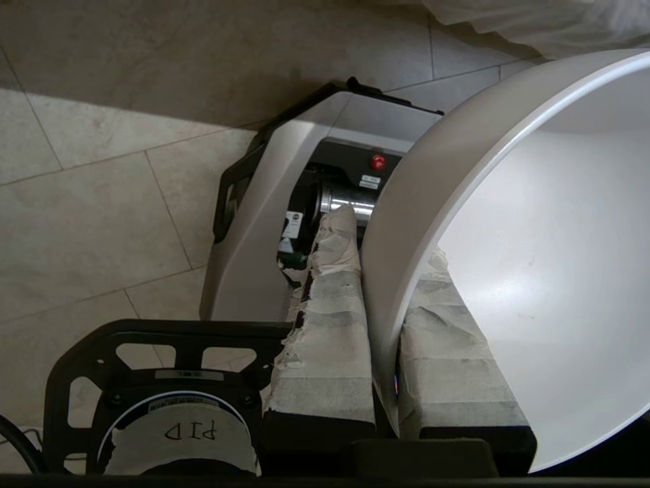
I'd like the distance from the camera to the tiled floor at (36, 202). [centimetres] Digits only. 101
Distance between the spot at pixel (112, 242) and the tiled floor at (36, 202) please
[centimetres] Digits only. 18
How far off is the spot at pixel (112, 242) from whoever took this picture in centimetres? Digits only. 109
